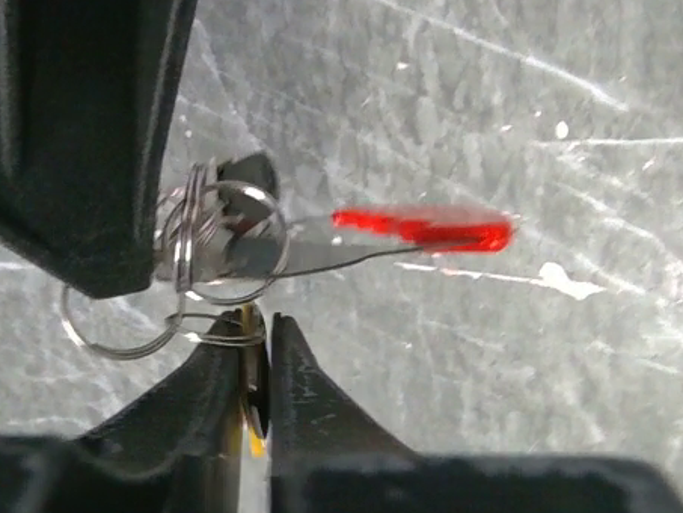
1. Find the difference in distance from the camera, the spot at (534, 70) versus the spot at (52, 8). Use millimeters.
275mm
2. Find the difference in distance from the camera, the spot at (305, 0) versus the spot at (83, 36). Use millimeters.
297mm
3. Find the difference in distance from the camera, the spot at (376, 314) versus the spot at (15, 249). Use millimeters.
303mm
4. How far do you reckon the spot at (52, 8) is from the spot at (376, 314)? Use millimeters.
337mm
